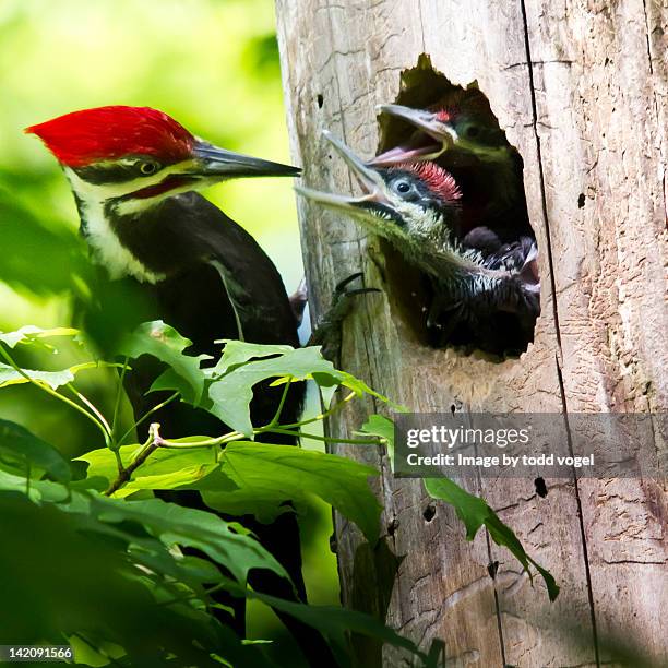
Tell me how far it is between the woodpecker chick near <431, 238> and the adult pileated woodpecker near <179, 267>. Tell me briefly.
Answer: approx 12.5 cm
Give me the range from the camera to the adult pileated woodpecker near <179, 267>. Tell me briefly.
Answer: Around 75.7 cm.
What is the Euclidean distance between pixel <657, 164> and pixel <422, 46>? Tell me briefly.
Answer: Approximately 11.2 cm.
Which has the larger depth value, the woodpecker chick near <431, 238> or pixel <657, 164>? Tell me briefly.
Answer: The woodpecker chick near <431, 238>, I'd say.
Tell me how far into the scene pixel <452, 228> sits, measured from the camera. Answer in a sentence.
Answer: Pixel <452, 228> sits about 75.9 cm away.
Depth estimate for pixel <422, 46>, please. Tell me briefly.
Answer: Around 64.6 cm.
